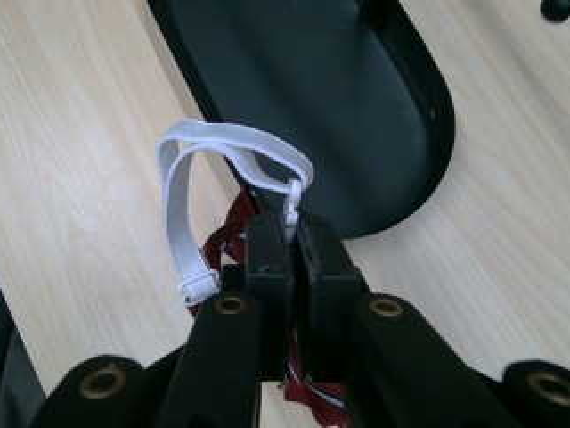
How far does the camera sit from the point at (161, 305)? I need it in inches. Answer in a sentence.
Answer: The point at (161, 305) has a depth from the camera of 10.7 in.
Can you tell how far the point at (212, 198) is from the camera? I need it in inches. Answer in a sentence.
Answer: Along the camera's viewing axis, the point at (212, 198) is 11.2 in out.
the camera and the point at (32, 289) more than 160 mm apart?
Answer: Yes.
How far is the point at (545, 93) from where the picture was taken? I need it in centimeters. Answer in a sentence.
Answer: The distance between the lens and the point at (545, 93) is 30.4 cm.
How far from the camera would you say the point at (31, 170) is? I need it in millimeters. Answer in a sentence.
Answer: Along the camera's viewing axis, the point at (31, 170) is 280 mm out.
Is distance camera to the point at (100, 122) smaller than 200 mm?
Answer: No.
